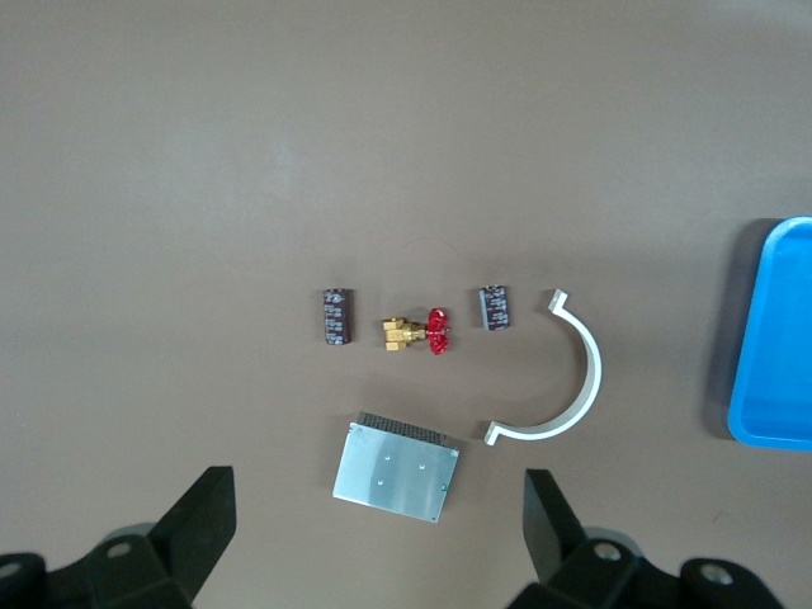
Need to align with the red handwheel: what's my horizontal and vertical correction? right 4.1 centimetres and up 0.8 centimetres
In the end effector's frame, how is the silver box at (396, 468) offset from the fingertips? left 0.6 centimetres, down 15.9 centimetres and forward 39.9 centimetres
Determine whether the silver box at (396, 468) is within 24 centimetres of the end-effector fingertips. no
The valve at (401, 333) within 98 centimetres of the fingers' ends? yes
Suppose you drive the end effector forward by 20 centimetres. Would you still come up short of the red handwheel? yes
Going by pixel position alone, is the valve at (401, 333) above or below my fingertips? above
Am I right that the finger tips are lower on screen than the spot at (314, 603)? no
